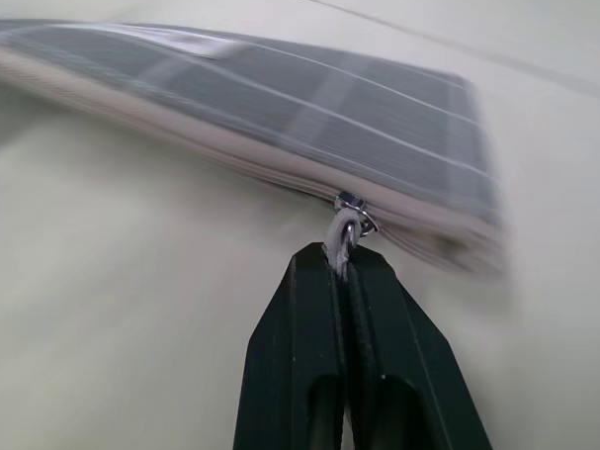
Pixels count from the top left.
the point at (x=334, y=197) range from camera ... 4 in
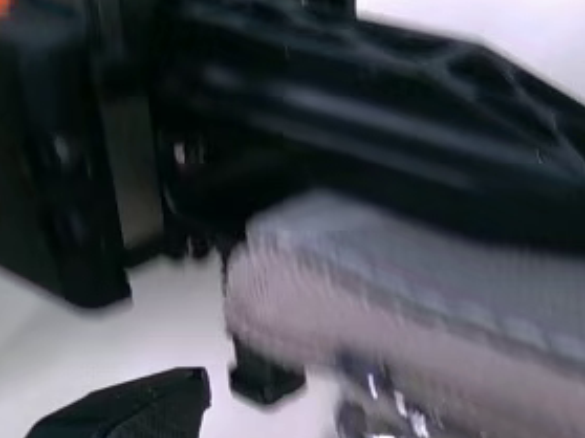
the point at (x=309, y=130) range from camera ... 4 in
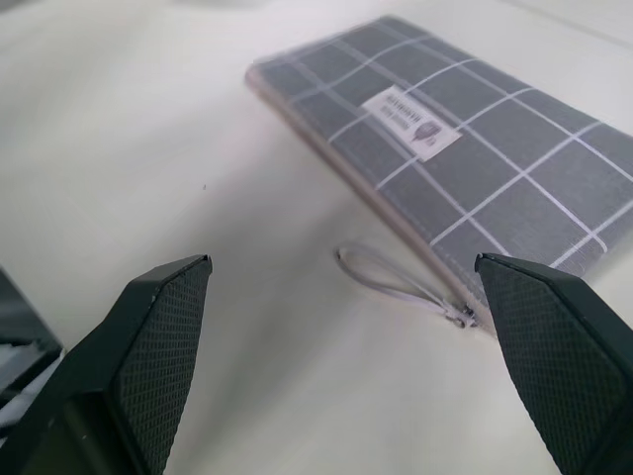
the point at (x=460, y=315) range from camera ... 6 in
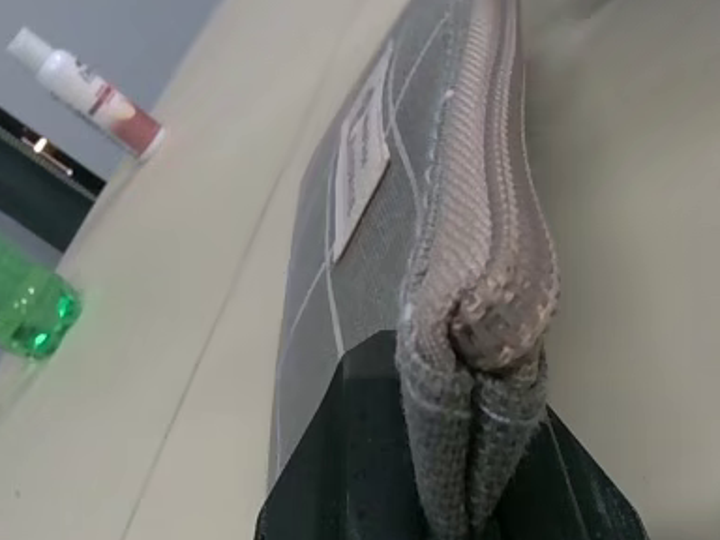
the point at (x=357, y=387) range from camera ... 3 in
